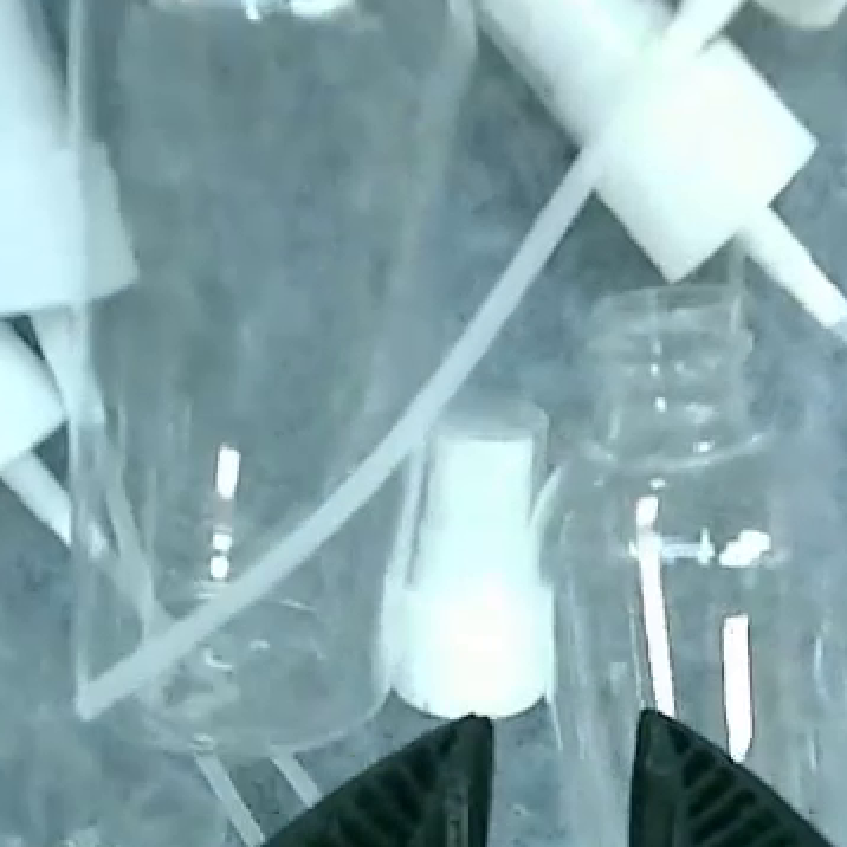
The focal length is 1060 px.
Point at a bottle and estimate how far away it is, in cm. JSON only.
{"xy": [694, 561], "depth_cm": 16.2}
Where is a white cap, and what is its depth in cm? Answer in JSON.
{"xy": [710, 147], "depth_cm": 12.3}
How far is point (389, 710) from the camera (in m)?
0.177
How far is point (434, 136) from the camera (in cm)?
14.1
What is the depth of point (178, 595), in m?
0.167
